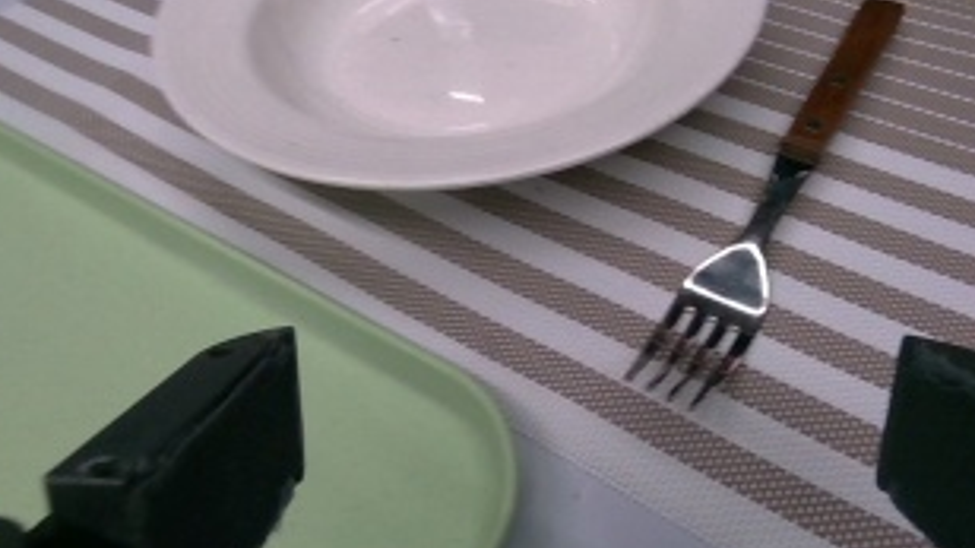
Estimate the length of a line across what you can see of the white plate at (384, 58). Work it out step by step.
Actual span ≈ 18.7 cm
Edge pixels: (156, 60), (739, 60)
Span in the image = 739 − 156 = 583 px
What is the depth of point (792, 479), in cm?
16.6
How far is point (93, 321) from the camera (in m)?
0.206
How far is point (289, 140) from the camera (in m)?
0.206
